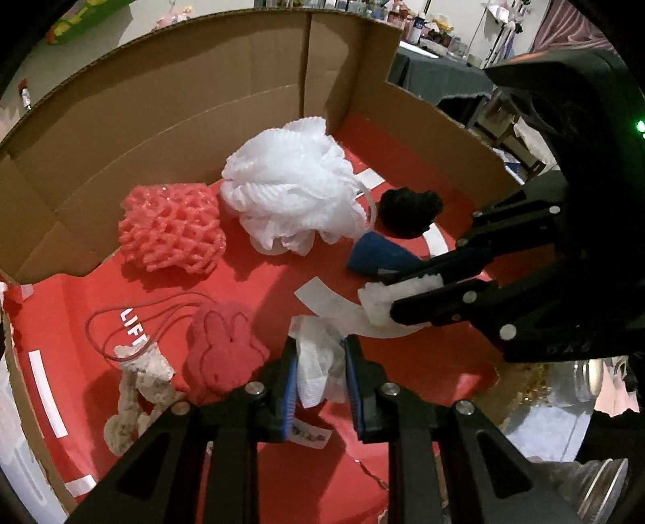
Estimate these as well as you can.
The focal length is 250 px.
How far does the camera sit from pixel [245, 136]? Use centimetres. I'd estimate 16.6 centimetres.
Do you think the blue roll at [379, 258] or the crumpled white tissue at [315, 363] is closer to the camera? The crumpled white tissue is closer.
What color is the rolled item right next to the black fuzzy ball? Blue
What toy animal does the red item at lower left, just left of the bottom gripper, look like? Rabbit
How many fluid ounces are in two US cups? Two US cups hold 16 US fluid ounces.
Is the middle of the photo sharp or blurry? Fairly sharp
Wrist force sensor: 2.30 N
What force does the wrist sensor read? 2.30 N
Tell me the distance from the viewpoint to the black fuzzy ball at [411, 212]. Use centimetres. Around 16.5 centimetres.
